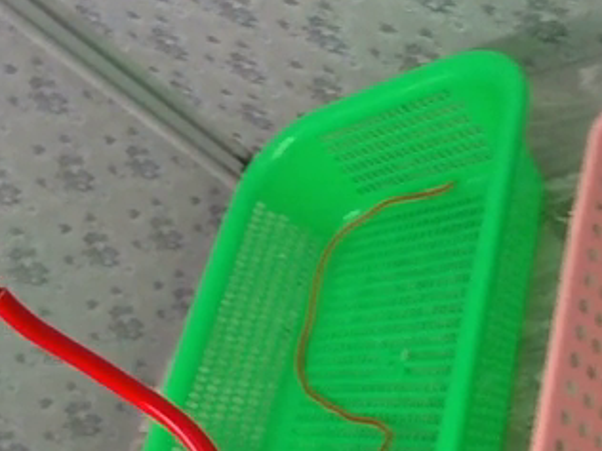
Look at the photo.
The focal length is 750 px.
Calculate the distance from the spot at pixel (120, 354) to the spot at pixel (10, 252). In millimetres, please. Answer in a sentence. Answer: The straight-line distance between the spot at pixel (120, 354) and the spot at pixel (10, 252) is 168 millimetres.
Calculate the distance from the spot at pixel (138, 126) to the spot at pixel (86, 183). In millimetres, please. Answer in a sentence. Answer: The straight-line distance between the spot at pixel (138, 126) and the spot at pixel (86, 183) is 97 millimetres.
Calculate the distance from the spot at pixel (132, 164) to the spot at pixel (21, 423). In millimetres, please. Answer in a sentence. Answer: The straight-line distance between the spot at pixel (132, 164) and the spot at pixel (21, 423) is 310 millimetres.
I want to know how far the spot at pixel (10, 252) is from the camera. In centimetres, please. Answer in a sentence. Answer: From where the picture was taken, the spot at pixel (10, 252) is about 73.6 centimetres away.
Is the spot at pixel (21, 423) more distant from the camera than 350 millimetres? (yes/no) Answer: yes
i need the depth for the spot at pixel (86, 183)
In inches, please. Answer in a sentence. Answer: The camera sees the spot at pixel (86, 183) at a depth of 31.6 inches.
